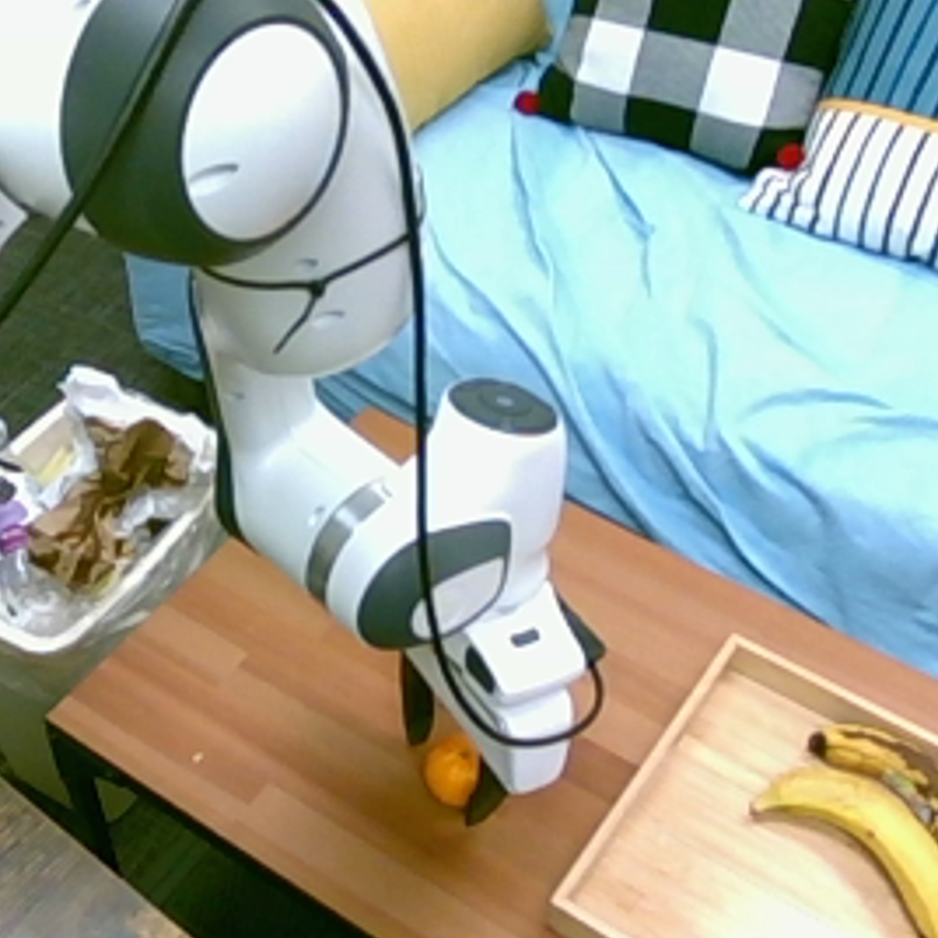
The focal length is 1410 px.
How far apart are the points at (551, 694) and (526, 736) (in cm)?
3.1
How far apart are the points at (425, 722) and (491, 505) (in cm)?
31.5
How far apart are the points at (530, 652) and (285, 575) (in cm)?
16.8
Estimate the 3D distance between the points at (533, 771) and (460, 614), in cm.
17.0
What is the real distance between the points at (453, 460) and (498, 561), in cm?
6.5
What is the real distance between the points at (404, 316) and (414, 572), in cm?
21.4
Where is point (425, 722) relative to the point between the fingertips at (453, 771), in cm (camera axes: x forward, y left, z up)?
1.4, 2.1, 3.5
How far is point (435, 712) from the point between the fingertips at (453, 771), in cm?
4.7
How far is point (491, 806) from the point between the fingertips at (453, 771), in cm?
5.2
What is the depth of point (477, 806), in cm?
102.5
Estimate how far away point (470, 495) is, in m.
0.814
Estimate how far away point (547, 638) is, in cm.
90.6
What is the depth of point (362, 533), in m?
0.811
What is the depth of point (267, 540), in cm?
84.9
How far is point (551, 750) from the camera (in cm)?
92.3
